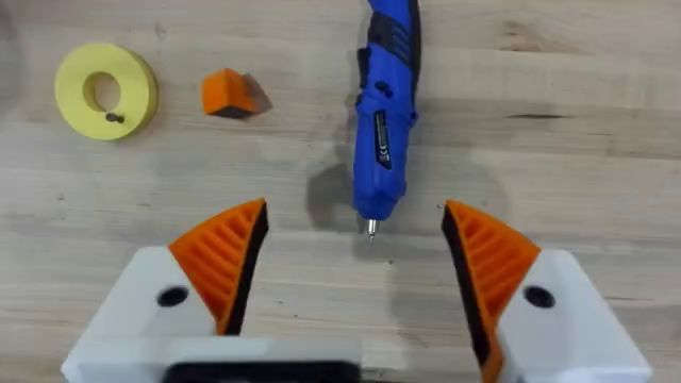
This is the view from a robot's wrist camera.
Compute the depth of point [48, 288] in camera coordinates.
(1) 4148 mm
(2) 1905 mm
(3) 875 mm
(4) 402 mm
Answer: (4) 402 mm
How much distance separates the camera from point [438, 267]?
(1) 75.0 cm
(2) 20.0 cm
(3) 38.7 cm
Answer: (3) 38.7 cm
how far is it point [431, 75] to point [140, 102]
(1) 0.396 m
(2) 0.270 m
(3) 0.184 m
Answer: (2) 0.270 m
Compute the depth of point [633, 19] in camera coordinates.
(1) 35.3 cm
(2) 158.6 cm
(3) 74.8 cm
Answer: (1) 35.3 cm
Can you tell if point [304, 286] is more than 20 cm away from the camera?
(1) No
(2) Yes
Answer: (2) Yes
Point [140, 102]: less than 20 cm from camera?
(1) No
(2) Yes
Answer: (1) No
